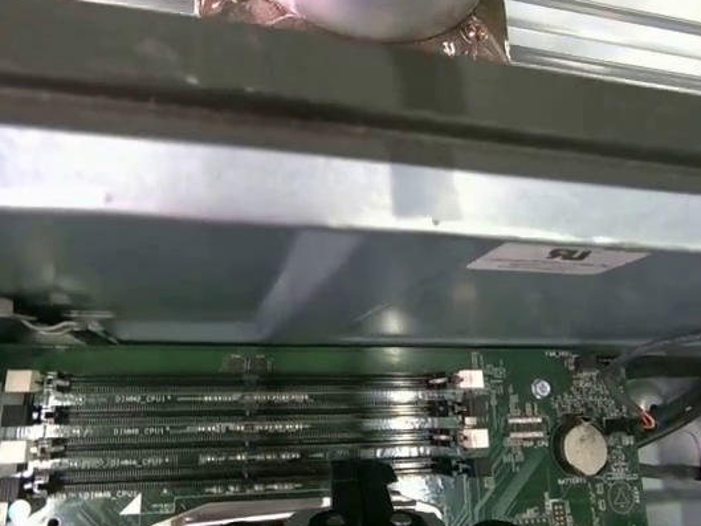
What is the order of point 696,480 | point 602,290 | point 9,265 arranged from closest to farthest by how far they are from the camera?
point 9,265 → point 602,290 → point 696,480

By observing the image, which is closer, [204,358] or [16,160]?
[16,160]

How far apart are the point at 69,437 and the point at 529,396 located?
0.170 m

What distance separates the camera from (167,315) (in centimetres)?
14.9

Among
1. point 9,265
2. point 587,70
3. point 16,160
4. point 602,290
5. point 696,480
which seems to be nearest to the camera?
point 16,160

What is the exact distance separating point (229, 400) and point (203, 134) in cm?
14.9

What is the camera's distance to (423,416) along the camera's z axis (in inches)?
7.68

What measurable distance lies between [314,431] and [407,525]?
0.077 meters

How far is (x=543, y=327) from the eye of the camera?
0.176 metres

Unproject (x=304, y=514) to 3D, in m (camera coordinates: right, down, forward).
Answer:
(-0.011, 0.057, 0.117)

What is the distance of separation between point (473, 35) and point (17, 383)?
0.254m

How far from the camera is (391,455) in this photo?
0.600 ft

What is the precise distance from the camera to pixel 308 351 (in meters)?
0.190

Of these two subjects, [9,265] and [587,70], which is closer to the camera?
[9,265]

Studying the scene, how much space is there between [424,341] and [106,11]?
0.563ft

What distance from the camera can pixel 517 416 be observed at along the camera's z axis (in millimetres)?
209

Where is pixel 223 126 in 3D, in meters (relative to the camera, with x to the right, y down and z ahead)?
(-0.011, -0.012, 0.045)

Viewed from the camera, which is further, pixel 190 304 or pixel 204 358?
pixel 204 358

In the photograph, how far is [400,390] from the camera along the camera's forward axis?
19.6 cm

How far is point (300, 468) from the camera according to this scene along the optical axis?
0.587 ft

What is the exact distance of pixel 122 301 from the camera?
132 mm

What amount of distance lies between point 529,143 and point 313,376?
0.149 meters

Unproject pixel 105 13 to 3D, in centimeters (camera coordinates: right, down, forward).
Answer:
(-2.1, -2.1, 4.4)
